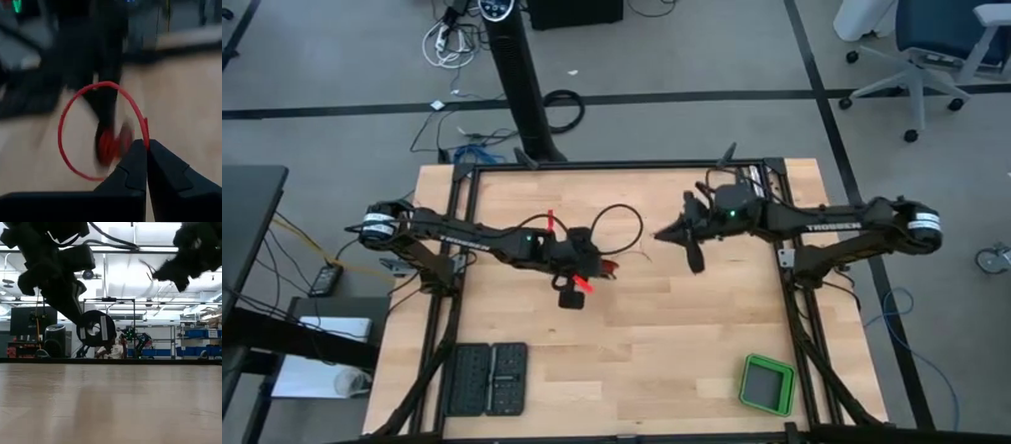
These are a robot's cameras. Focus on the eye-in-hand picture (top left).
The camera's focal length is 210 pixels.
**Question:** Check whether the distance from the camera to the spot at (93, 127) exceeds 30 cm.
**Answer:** yes

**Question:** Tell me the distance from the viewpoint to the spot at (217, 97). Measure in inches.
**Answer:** 17.0 in

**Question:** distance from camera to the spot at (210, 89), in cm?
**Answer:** 46.0 cm

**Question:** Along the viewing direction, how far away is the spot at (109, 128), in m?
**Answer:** 0.272 m

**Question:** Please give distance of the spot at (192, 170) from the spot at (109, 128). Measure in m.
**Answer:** 0.205 m

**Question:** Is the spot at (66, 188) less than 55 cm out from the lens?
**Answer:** yes

